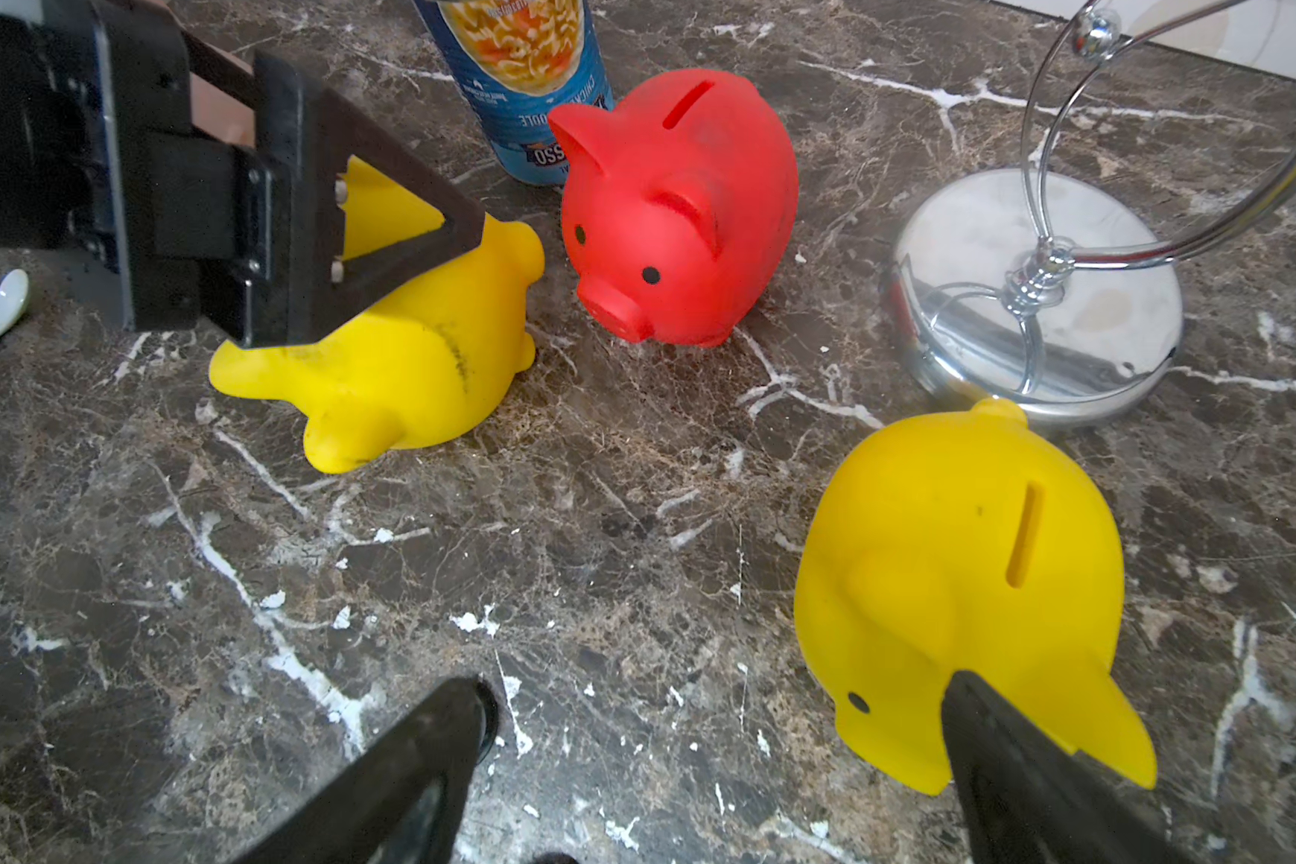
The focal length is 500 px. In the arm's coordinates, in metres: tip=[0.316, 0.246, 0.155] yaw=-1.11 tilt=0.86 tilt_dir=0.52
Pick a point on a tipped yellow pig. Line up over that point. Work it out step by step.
Tipped yellow pig: at (407, 363)
Where the gripper would land: (731, 671)
Offset right in the image ≈ -0.126 m
Offset up in the image ≈ 0.105 m
Image right, in the arm's axes = (cos(yaw), sin(yaw)) = (cos(-1.11), sin(-1.11)) = (0.445, -0.896)
Image up, in the arm's axes = (-sin(yaw), cos(yaw)) = (0.896, 0.445)
Move = offset right · image right + offset up · image up = -0.126 · (0.445, -0.896) + 0.105 · (0.896, 0.445) = (0.038, 0.160) m
Goal = tip + move = (0.316, 0.246) + (0.038, 0.160) = (0.354, 0.406) m
Length of the move = √(0.038² + 0.160²) = 0.164 m
Lined up already (within 0.02 m)? 0.164 ≥ 0.02, so no
